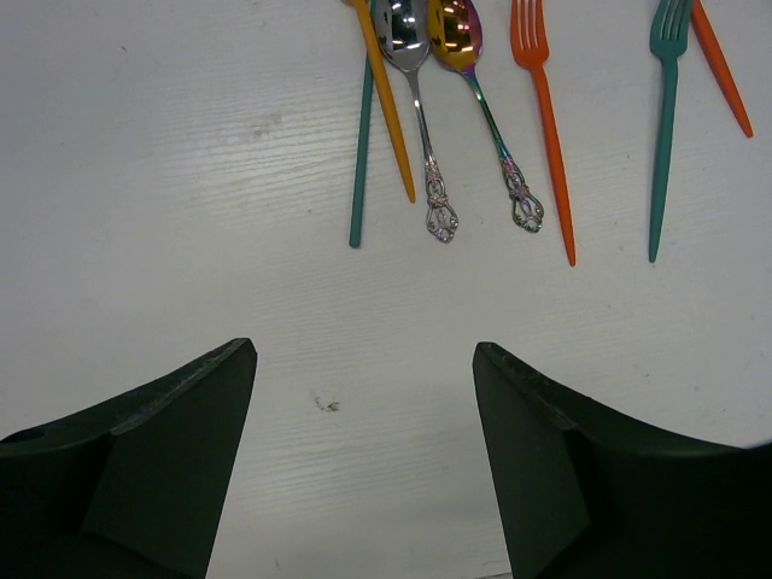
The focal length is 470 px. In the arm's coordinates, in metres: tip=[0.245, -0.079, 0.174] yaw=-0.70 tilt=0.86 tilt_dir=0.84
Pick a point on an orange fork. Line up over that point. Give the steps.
Orange fork: at (548, 117)
Spot straight below the gripper: (365, 318)
Gap right in the picture ≈ 0.115 m
Gap up in the picture ≈ 0.129 m
Picture right, in the arm's axes = (cos(yaw), sin(yaw)) = (cos(-0.70), sin(-0.70)) = (0.765, -0.644)
Picture up, in the arm's axes = (-sin(yaw), cos(yaw)) = (0.644, 0.765)
Move = gap right × picture right + gap up × picture up = 0.115 × (0.765, -0.644) + 0.129 × (0.644, 0.765) = (0.171, 0.025) m
New position = tip + move = (0.245, -0.079) + (0.171, 0.025) = (0.416, -0.054) m
Length of the move = √(0.171² + 0.025²) = 0.173 m
Lined up before the move (within 0.02 m)? 0.173 ≥ 0.02, so no
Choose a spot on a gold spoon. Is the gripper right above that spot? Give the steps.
Gold spoon: at (471, 60)
Spot straight below the gripper: (365, 318)
Gap right in the picture ≈ 0.065 m
Gap up in the picture ≈ 0.162 m
Picture right, in the arm's axes = (cos(yaw), sin(yaw)) = (cos(-0.70), sin(-0.70)) = (0.765, -0.644)
Picture up, in the arm's axes = (-sin(yaw), cos(yaw)) = (0.644, 0.765)
Move = gap right × picture right + gap up × picture up = 0.065 × (0.765, -0.644) + 0.162 × (0.644, 0.765) = (0.154, 0.082) m
New position = tip + move = (0.245, -0.079) + (0.154, 0.082) = (0.399, 0.003) m
Length of the move = √(0.154² + 0.082²) = 0.174 m
Lined up (within 0.02 m)? 0.174 ≥ 0.02, so no
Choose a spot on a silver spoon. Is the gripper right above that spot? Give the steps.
Silver spoon: at (410, 72)
Spot straight below the gripper: (365, 318)
Gap right in the picture ≈ 0.028 m
Gap up in the picture ≈ 0.157 m
Picture right, in the arm's axes = (cos(yaw), sin(yaw)) = (cos(-0.70), sin(-0.70)) = (0.765, -0.644)
Picture up, in the arm's axes = (-sin(yaw), cos(yaw)) = (0.644, 0.765)
Move = gap right × picture right + gap up × picture up = 0.028 × (0.765, -0.644) + 0.157 × (0.644, 0.765) = (0.123, 0.102) m
New position = tip + move = (0.245, -0.079) + (0.123, 0.102) = (0.368, 0.023) m
Length of the move = √(0.123² + 0.102²) = 0.160 m
Lined up (within 0.02 m)? 0.160 ≥ 0.02, so no
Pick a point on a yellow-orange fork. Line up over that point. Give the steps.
Yellow-orange fork: at (390, 118)
Spot straight below the gripper: (365, 318)
Gap right in the picture ≈ 0.014 m
Gap up in the picture ≈ 0.127 m
Picture right, in the arm's axes = (cos(yaw), sin(yaw)) = (cos(-0.70), sin(-0.70)) = (0.765, -0.644)
Picture up, in the arm's axes = (-sin(yaw), cos(yaw)) = (0.644, 0.765)
Move = gap right × picture right + gap up × picture up = 0.014 × (0.765, -0.644) + 0.127 × (0.644, 0.765) = (0.092, 0.088) m
New position = tip + move = (0.245, -0.079) + (0.092, 0.088) = (0.337, 0.009) m
Length of the move = √(0.092² + 0.088²) = 0.127 m
Lined up before the move (within 0.02 m)? 0.127 ≥ 0.02, so no
